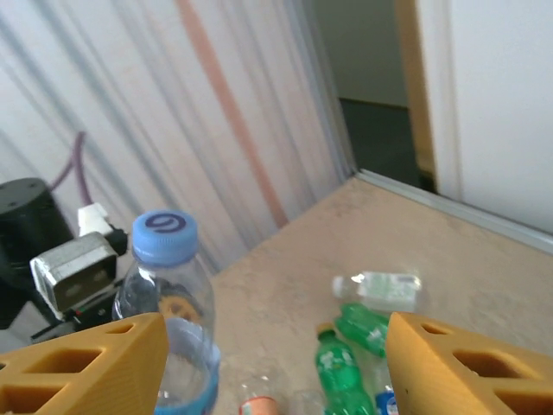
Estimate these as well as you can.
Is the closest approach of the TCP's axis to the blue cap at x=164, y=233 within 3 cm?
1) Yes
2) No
2) No
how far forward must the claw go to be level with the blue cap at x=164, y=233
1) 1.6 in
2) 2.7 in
2) 2.7 in
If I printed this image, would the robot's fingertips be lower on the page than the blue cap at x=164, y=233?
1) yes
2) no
1) yes
